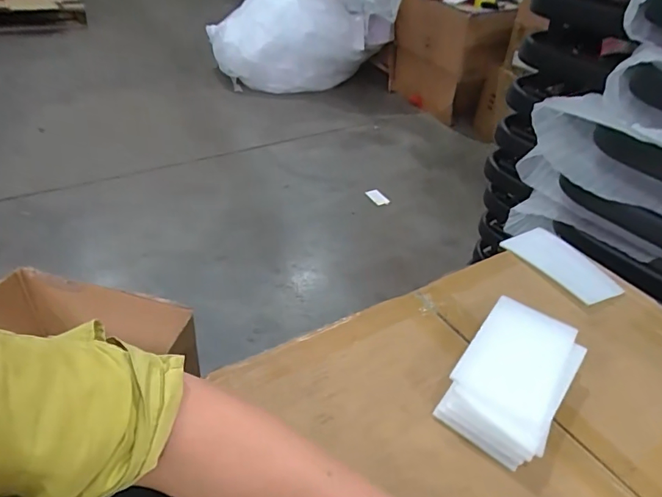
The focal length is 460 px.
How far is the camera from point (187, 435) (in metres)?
0.268

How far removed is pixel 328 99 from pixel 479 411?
2428 mm

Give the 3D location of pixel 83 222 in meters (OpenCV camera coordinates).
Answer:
(-0.805, -0.084, 1.506)

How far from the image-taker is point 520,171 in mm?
834

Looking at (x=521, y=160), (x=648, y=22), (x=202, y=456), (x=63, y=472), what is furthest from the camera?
(x=521, y=160)

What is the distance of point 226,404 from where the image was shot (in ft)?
0.933

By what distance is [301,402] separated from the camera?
423 millimetres

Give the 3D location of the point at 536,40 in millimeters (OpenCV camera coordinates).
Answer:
(376, -380, 846)

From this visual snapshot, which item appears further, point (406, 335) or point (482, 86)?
point (482, 86)

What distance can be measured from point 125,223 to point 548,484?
4.665 ft

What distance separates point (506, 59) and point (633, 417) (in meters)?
2.196

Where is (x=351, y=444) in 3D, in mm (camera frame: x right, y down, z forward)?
(18, 168, 396)

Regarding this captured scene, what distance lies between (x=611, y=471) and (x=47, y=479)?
42.7 cm

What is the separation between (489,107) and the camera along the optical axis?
7.942 feet

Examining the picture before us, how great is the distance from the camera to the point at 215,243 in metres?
1.531

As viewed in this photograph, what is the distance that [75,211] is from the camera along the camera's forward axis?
1.501m

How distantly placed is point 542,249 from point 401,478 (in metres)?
0.406

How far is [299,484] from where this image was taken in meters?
0.268

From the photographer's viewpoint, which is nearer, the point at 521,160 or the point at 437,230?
the point at 521,160

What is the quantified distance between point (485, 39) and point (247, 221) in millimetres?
1510

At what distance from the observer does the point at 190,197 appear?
163.6cm

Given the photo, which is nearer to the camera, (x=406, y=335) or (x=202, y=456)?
(x=202, y=456)

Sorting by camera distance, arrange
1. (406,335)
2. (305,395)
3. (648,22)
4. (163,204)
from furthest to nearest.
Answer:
(163,204) → (648,22) → (406,335) → (305,395)
